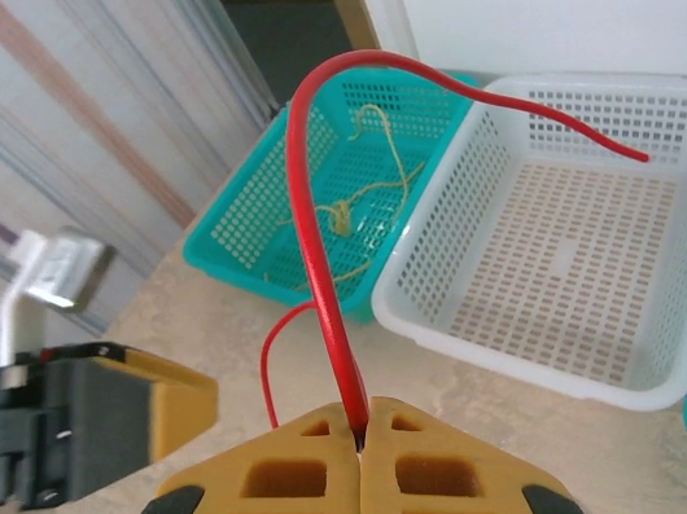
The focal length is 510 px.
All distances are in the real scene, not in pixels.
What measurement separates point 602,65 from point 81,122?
688 millimetres

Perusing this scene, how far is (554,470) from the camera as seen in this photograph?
0.44 meters

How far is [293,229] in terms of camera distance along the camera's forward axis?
2.346ft

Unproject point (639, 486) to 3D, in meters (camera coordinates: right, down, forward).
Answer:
(0.243, 0.188, 0.413)

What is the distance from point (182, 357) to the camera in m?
0.67

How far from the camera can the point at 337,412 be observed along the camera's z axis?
88 millimetres

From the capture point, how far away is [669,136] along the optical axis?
52.9 centimetres

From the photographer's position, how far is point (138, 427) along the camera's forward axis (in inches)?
9.17

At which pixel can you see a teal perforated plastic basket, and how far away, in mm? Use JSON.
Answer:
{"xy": [240, 240], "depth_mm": 677}

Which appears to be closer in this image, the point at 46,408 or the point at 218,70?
the point at 46,408

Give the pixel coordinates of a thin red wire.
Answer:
(315, 233)

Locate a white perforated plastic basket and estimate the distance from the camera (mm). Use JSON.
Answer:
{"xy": [532, 369], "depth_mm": 388}

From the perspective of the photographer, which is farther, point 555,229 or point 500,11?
point 500,11

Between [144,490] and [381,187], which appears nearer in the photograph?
[144,490]

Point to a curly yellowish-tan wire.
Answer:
[342, 222]

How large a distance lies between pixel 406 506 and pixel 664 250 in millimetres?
547

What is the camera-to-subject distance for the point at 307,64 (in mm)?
2430

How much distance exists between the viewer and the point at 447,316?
55.4 cm

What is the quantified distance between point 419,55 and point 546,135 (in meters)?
0.26

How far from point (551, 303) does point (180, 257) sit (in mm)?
532

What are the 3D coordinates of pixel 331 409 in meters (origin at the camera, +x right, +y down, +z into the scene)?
(-0.002, 0.026, 0.088)
